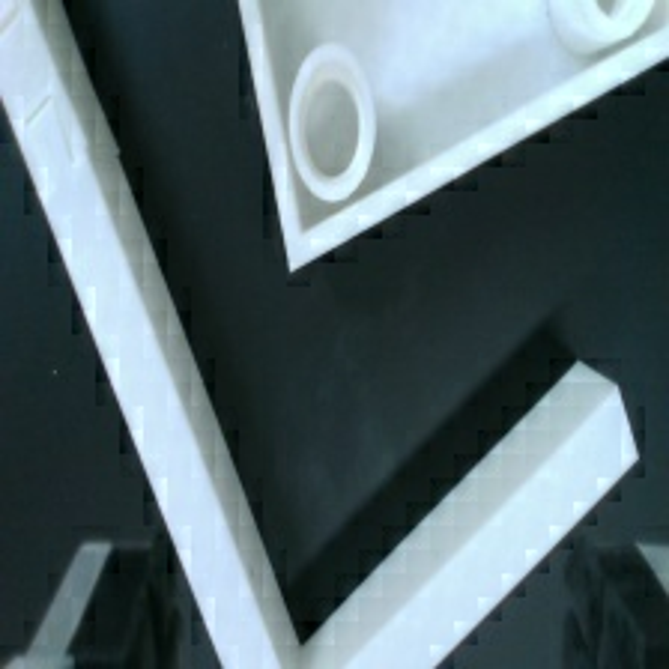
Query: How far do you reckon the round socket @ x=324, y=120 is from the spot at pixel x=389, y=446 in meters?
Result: ~0.088 m.
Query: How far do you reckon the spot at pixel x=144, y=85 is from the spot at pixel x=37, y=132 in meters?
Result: ~0.043 m.
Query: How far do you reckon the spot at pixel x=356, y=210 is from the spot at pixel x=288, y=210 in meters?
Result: ~0.026 m.
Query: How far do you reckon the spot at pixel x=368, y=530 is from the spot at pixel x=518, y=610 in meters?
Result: ~0.076 m.
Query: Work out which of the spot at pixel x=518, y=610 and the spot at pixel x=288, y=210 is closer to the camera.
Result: The spot at pixel x=288, y=210.
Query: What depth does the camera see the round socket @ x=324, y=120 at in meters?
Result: ~0.202 m.
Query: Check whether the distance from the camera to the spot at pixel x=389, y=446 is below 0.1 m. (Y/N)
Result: N.
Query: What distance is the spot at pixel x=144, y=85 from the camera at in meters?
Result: ~0.201 m.
